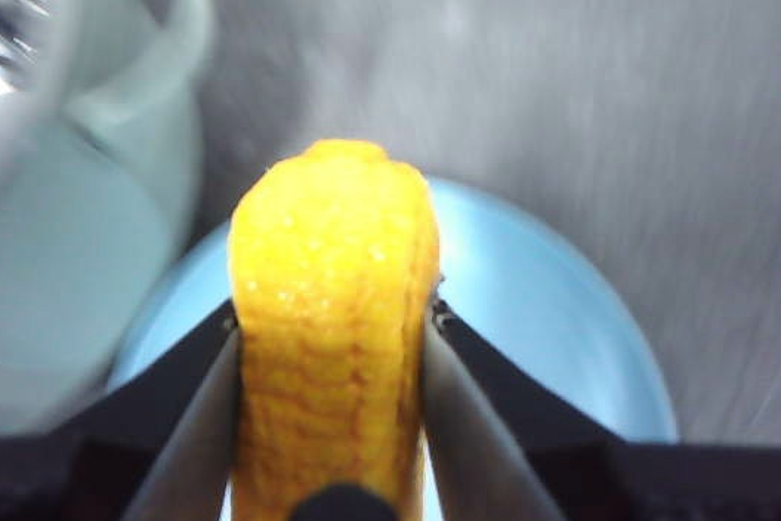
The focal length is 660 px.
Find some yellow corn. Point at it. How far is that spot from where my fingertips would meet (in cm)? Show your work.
Where the fingertips would meet: pixel (332, 313), depth ≈ 13.4 cm
Yellow corn: pixel (336, 237), depth ≈ 10.5 cm
Forward = object depth − fingertip depth = 10.5 − 13.4 = -2.9 cm
Right of the fingertips ≈ 0.1 cm
Down from the fingertips ≈ -1.8 cm
Straight-line distance = √(forward² + right² + down²) = √((-2.9)² + 0.1² + (-1.8)²) = 3.4 cm
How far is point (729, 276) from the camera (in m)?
0.272
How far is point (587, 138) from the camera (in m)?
0.304
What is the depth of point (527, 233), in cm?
26.9
